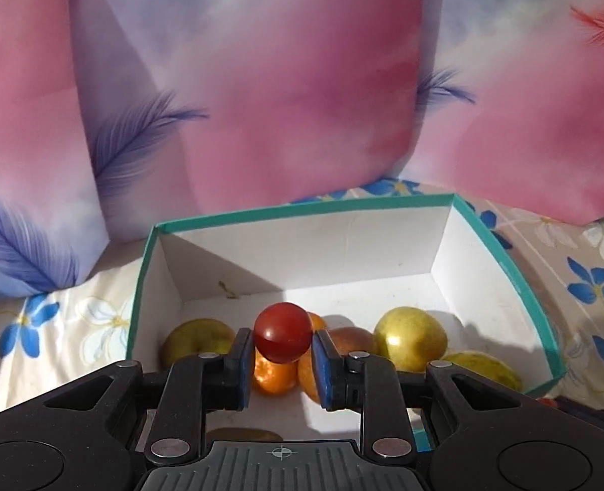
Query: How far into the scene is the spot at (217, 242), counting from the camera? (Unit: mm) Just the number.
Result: 334
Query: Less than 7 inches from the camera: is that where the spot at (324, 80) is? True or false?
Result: false
